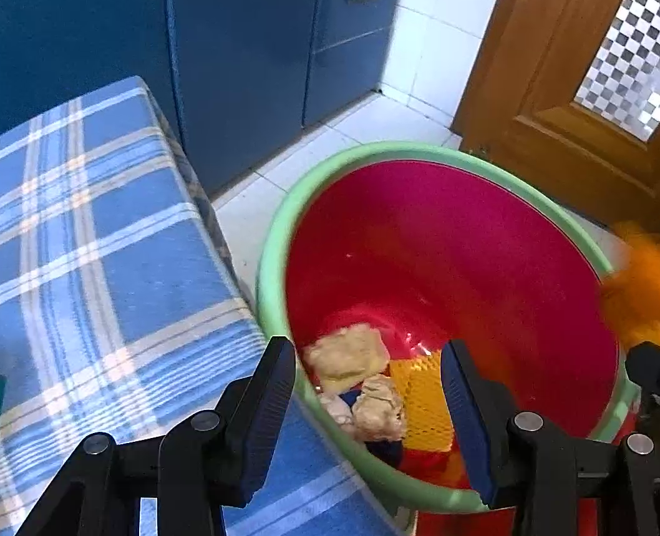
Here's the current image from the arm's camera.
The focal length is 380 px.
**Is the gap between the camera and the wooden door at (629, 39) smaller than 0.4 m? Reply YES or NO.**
NO

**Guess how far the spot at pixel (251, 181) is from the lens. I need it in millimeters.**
950 mm

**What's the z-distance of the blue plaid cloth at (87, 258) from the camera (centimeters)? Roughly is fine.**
17 cm

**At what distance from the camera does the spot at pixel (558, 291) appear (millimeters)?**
275 mm

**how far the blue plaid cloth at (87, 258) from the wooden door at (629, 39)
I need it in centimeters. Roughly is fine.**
106 cm

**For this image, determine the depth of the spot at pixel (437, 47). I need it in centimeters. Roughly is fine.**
100 cm

